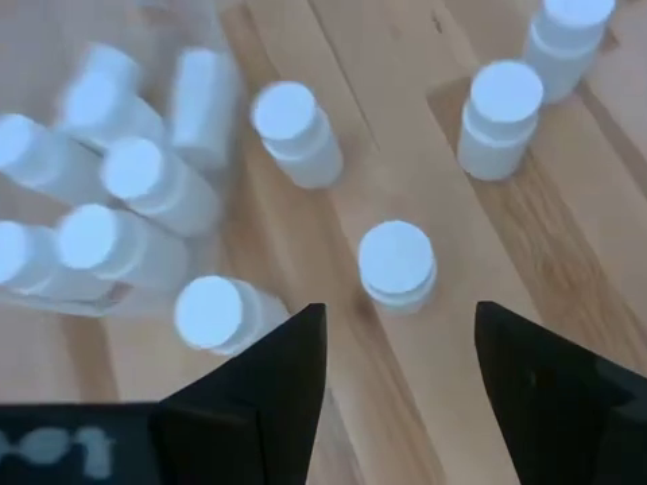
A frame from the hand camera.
distance the surface at 349,404 and the surface at 515,88
Give it in cm. Just the number. 19.7
Looking at this photo, what's the depth of the surface at 42,361? Give it in cm. Just the number. 31.2
Find the depth of the surface at 208,395. Give it in cm. Just the number. 6.2
I need to know which of the surface at 515,88 and the surface at 371,301 is farther from the camera. surface at 371,301
